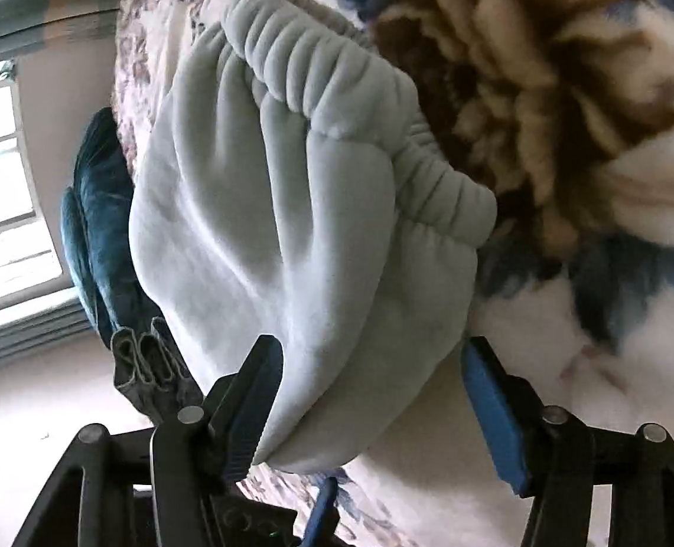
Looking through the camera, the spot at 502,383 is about 3 inches away.
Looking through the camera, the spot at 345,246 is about 4 inches away.
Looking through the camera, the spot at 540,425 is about 3 inches away.
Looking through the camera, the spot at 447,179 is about 4 inches away.
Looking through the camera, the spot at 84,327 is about 81 inches away.
